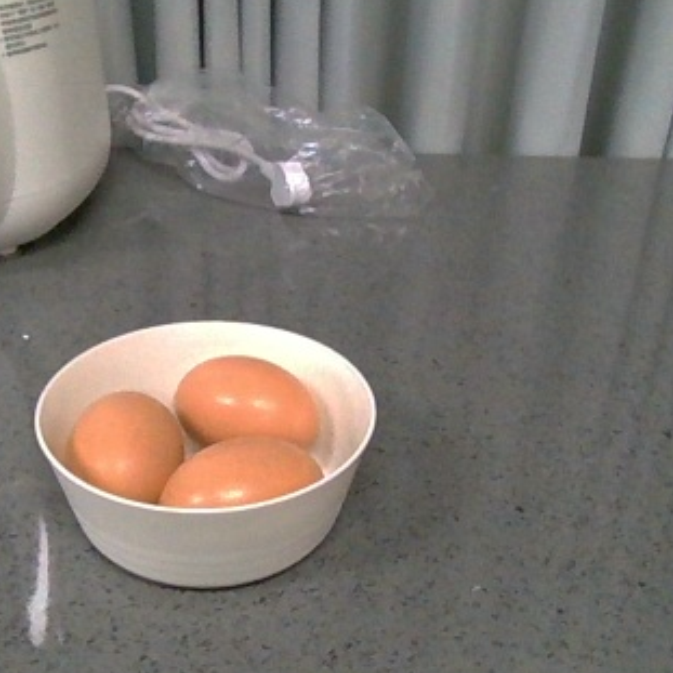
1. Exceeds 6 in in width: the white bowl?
no
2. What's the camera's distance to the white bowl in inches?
roughly 10.7 in
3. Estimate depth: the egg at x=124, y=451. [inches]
roughly 11.6 in
